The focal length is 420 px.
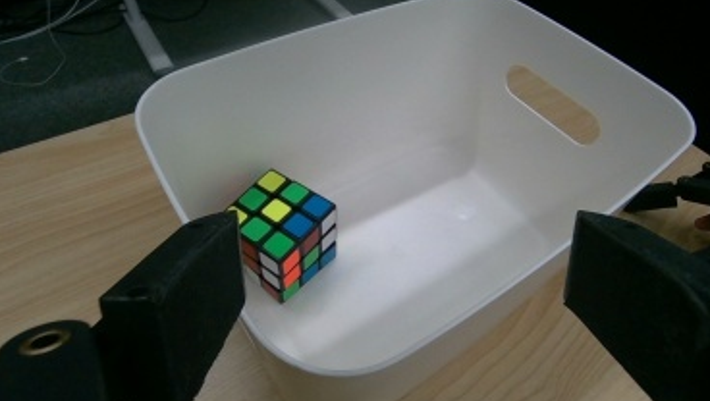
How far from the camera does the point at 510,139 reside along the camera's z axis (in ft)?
1.117

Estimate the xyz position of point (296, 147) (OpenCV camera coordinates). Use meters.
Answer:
(-0.042, -0.038, 0.304)

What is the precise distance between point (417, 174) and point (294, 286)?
6.11 inches

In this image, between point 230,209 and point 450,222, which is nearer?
point 230,209

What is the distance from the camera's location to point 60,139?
15.01 inches

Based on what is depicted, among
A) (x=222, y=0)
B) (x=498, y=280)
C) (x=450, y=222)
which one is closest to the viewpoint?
(x=498, y=280)

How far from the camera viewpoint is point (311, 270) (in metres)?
0.296

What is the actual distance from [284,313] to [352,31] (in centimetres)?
19.3

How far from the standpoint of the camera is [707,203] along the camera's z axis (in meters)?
0.328

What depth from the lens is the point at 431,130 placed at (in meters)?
0.378

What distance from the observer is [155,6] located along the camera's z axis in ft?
5.635

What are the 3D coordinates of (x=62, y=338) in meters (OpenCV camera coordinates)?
(-0.043, 0.020, 0.061)

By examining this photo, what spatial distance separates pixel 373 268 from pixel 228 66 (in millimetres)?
173

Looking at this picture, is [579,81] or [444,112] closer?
[579,81]

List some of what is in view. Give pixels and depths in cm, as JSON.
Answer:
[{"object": "white tub", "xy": [415, 66], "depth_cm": 31.9}, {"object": "colourful puzzle cube", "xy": [284, 234], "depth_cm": 26.1}, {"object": "cut-out handle", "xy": [552, 101], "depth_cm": 46.5}]

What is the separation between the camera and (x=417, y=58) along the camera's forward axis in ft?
1.035

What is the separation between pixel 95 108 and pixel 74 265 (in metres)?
1.243

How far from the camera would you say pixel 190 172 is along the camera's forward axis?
0.820ft
